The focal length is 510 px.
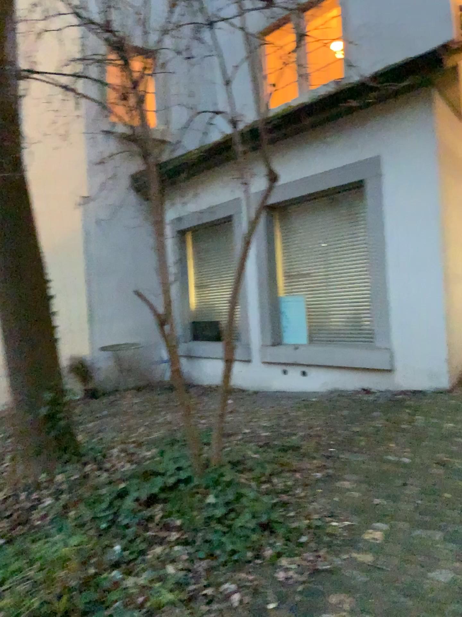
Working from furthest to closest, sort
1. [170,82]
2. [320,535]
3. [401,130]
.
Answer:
[401,130] > [170,82] > [320,535]

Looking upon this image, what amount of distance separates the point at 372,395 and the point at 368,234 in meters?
1.55

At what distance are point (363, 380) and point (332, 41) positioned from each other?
3344 millimetres

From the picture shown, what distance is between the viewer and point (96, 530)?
2508mm

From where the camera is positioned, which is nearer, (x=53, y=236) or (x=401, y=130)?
(x=53, y=236)

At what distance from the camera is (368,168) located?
4816 mm

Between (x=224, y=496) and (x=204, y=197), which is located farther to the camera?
(x=204, y=197)

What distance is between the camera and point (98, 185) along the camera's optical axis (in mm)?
3484

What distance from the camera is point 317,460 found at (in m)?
3.34

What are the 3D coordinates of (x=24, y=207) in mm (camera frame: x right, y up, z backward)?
(-1318, 604, -3275)

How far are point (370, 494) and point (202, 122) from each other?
7.79 feet

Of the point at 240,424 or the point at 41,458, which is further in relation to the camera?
the point at 240,424

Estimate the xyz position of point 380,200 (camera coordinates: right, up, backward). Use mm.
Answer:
(1402, 948, -4777)

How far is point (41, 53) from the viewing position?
3092 millimetres

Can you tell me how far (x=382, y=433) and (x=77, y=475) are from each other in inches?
84.6

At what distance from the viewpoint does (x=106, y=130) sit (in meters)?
3.40

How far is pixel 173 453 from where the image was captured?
3.24m

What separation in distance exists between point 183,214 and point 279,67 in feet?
3.80

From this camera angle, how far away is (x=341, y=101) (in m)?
3.43

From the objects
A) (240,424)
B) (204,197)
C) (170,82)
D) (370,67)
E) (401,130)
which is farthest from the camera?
(401,130)

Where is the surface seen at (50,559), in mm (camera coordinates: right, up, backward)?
(-694, -994, -1979)

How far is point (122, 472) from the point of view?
2.99 metres

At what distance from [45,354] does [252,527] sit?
177 cm
